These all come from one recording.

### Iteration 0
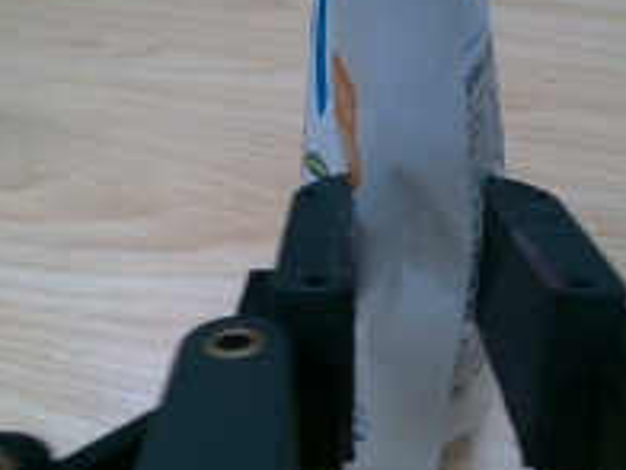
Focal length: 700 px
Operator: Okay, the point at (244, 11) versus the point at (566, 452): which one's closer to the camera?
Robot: The point at (566, 452).

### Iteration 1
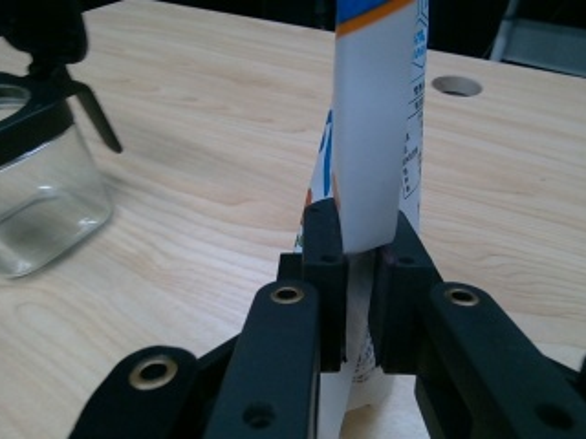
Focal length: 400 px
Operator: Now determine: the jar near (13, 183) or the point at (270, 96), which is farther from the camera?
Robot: The point at (270, 96).
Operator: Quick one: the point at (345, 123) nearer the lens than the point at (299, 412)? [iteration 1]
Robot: No.
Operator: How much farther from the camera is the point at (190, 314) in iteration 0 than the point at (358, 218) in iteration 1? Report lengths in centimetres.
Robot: 13.0 centimeters.
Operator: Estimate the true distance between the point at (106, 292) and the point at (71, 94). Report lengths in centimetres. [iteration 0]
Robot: 12.7 centimeters.
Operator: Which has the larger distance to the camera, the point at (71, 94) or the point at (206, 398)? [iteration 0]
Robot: The point at (71, 94).
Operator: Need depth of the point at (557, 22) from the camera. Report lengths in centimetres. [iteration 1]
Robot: 129.3 centimeters.
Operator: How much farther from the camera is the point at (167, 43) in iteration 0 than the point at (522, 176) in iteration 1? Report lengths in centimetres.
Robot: 6.4 centimeters.
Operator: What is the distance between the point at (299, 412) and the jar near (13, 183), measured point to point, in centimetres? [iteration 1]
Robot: 20.3 centimeters.
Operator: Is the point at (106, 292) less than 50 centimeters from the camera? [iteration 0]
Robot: Yes.
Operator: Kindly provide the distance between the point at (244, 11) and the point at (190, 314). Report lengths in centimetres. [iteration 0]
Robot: 20.5 centimeters.
